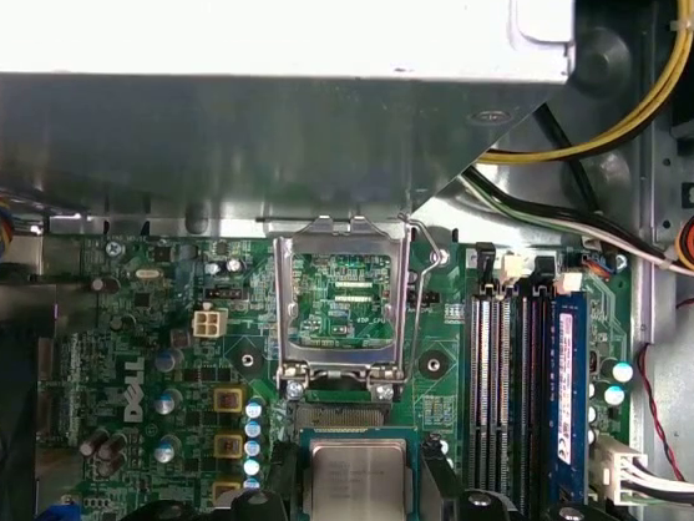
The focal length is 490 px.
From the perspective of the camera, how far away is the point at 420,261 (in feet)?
0.661

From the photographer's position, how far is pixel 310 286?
200 millimetres

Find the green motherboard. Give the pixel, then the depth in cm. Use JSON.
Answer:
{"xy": [145, 338], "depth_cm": 19.7}

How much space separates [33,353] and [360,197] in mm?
109

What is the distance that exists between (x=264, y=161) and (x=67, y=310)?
0.384 feet

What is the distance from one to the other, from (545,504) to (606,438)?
35 millimetres

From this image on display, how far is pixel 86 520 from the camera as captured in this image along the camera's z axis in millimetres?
194

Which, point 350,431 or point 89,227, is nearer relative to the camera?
point 350,431

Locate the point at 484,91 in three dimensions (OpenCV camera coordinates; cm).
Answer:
(1.8, -2.2, 6.4)

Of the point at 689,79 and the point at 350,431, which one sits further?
the point at 689,79

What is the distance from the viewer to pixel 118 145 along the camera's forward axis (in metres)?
0.094

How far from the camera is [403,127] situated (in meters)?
0.080

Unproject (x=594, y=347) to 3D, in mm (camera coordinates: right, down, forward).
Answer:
(101, 35, 202)

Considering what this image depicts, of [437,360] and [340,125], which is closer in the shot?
[340,125]

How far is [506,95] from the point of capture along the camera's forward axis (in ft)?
0.214

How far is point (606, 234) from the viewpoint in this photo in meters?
0.195

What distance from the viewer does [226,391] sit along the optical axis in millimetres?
192

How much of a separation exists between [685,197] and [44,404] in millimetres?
279
